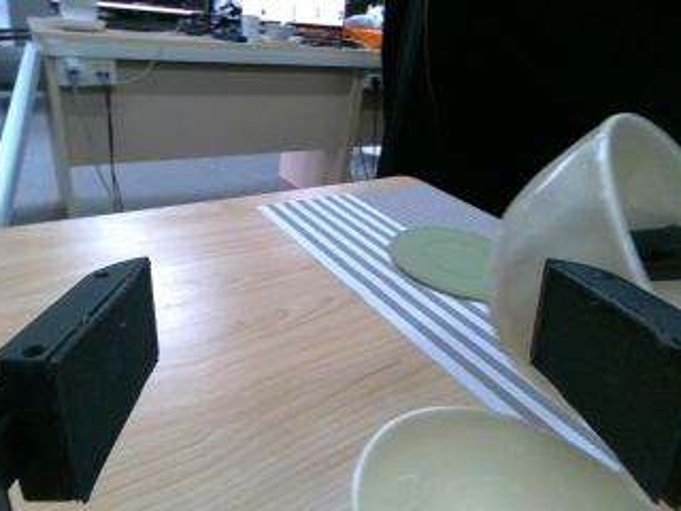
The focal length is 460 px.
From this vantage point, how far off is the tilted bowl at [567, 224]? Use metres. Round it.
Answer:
Its depth is about 0.17 metres.
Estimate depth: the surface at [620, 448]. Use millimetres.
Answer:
The camera is 78 millimetres from the surface at [620, 448].
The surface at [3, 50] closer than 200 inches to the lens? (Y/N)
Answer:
Y
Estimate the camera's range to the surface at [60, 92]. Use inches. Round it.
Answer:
The depth is 53 inches.
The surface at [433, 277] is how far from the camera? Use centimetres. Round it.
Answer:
48 centimetres, roughly.
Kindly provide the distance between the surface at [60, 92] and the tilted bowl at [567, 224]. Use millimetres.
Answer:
Best guess: 1580 millimetres.
